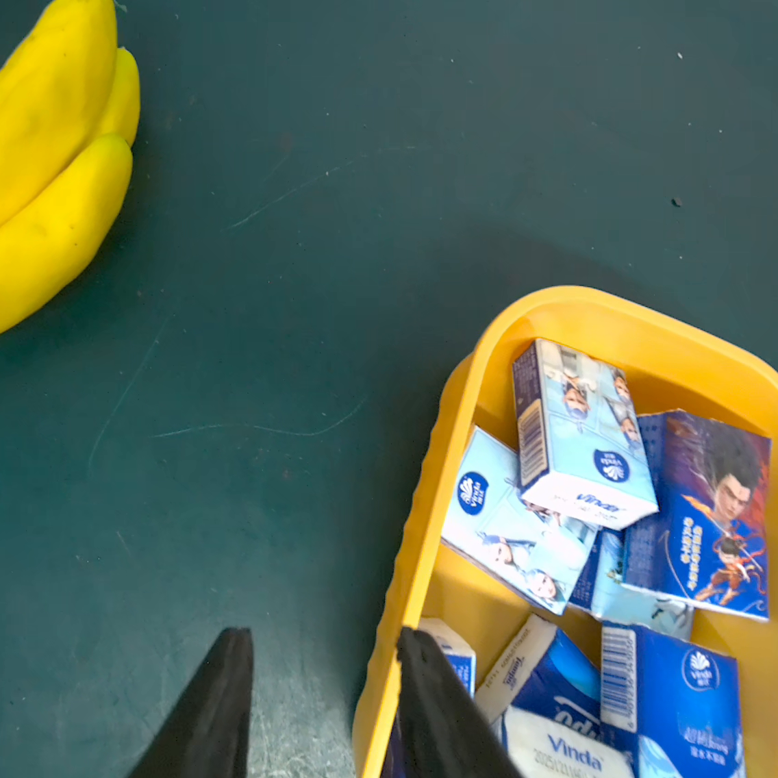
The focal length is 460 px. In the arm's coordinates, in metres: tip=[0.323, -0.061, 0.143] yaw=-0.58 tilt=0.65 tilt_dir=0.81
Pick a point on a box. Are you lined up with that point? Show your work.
Box: at (594, 297)
Going straight down, the gripper lands at: (291, 559)
Error right in the image ≈ 0.125 m
Error up in the image ≈ 0.107 m
Image right, in the arm's axes = (cos(yaw), sin(yaw)) = (cos(-0.58), sin(-0.58)) = (0.836, -0.548)
Image up, in the arm's axes = (-sin(yaw), cos(yaw)) = (0.548, 0.836)
Move = error right × image right + error up × image up = 0.125 × (0.836, -0.548) + 0.107 × (0.548, 0.836) = (0.163, 0.021) m
Target = tip + move = (0.323, -0.061) + (0.163, 0.021) = (0.486, -0.040) m
Distance to move = √(0.163² + 0.021²) = 0.164 m
Lined up (within 0.02 m)? 0.164 ≥ 0.02, so no
